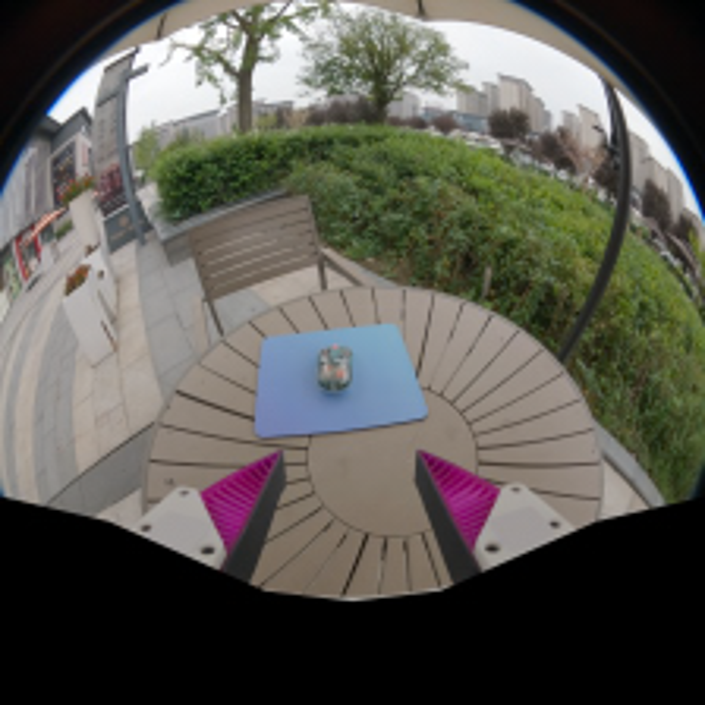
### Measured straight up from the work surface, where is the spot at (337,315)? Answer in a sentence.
It's 0 mm up.

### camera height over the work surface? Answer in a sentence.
The camera is at 369 mm.

